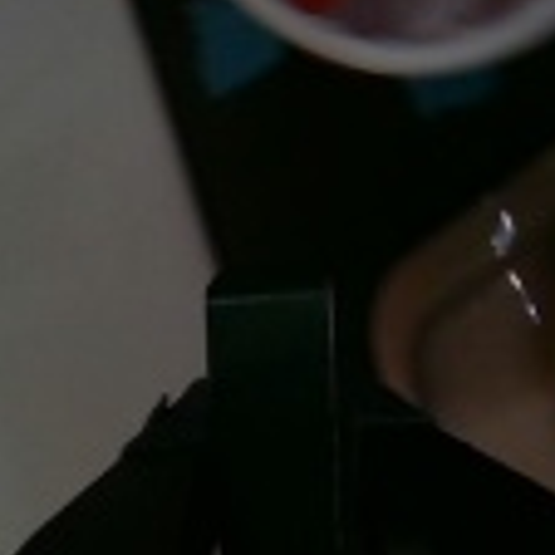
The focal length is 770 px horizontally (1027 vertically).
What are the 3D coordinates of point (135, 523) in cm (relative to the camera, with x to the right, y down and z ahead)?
(-1.7, 2.2, 9.1)

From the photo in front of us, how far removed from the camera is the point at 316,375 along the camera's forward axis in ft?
0.324

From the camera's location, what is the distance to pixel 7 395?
0.246 meters

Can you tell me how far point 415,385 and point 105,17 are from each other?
0.132 m

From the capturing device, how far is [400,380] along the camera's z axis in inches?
9.38

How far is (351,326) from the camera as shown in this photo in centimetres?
24.2

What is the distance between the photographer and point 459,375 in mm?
242

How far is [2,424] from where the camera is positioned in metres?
0.246

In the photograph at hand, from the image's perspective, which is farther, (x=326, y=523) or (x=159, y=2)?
(x=159, y=2)

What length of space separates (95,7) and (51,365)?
0.288 ft

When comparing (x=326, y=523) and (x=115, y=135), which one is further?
(x=115, y=135)

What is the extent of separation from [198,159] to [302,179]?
0.108 ft

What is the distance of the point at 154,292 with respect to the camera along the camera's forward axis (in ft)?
0.806

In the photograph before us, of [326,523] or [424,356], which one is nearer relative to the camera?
[326,523]

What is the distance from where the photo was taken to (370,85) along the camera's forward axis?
244 mm

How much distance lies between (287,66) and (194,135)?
0.034 metres

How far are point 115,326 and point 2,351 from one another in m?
0.038

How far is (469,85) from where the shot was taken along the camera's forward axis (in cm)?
24.3

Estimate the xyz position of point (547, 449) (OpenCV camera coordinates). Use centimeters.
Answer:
(8.4, 4.0, 24.1)

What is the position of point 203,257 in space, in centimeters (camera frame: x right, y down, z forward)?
(-2.4, -0.4, 24.5)

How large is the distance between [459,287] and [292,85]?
70 millimetres
